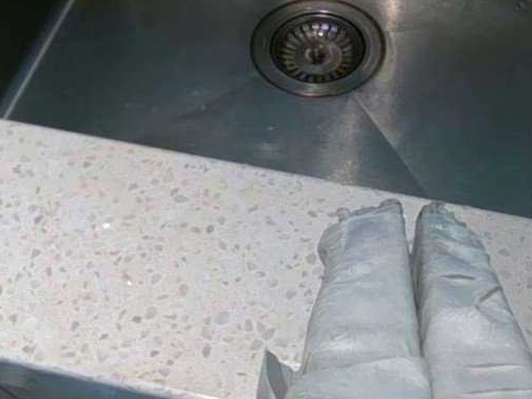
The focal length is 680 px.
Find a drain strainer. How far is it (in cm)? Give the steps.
Pixel: (316, 37)
Edges: (251, 47), (382, 47)
Apparent span = 382 − 251 = 131 px
Real span ≈ 11.4 cm
Distance = focal length × real span ÷ apparent span = 680 × 11.4 ÷ 131 = 59.2 cm
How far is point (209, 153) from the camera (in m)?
0.539
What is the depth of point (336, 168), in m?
0.532
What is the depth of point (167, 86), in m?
0.567
